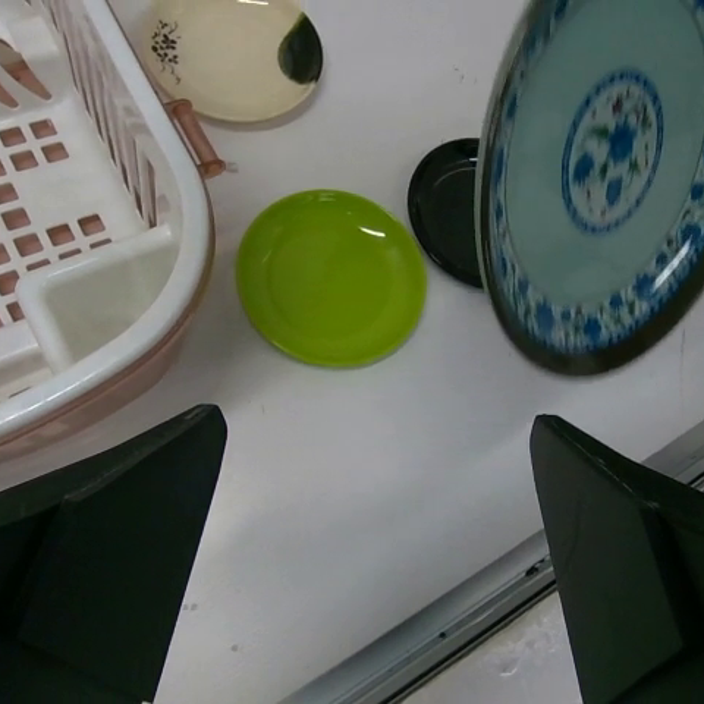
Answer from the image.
How much farther forward along the approach axis is the glossy black plate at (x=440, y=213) than the fingertips in cm? -> 33.8 cm
For alignment with the glossy black plate, would you move the gripper left or right? -> Right
